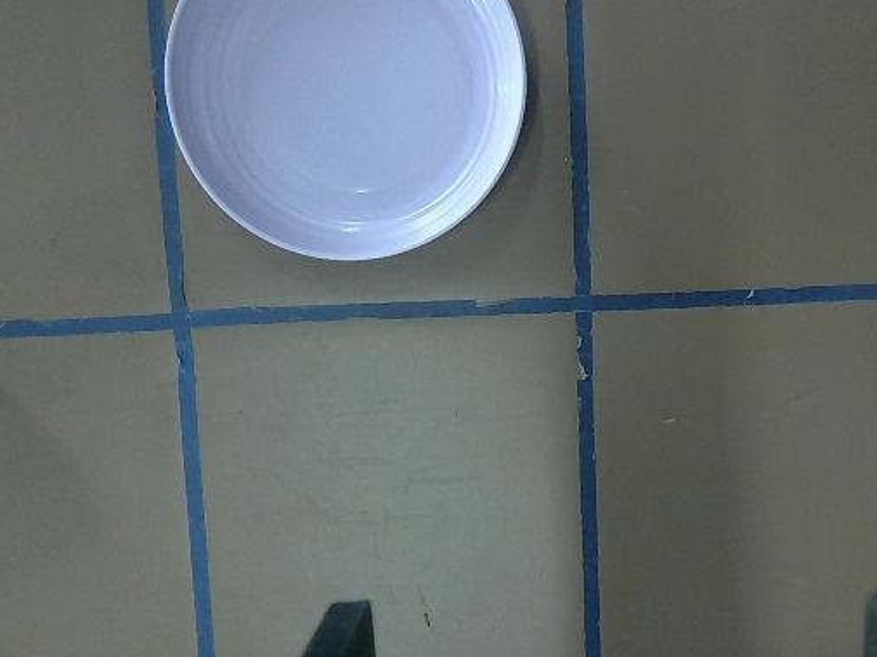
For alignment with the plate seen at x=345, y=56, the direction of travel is left.
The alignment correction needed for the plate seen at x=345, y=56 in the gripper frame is 13.6 cm left and 18.0 cm up.
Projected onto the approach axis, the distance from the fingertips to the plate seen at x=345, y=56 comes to 33.0 cm.
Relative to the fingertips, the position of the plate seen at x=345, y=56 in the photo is higher.
